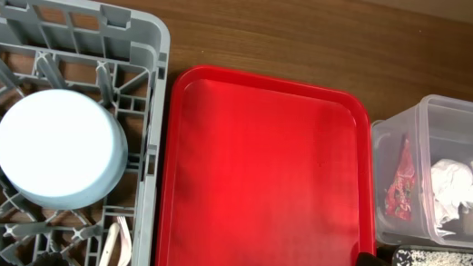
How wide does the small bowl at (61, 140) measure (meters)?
0.111 meters

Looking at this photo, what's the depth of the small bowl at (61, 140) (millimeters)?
Around 254 millimeters.

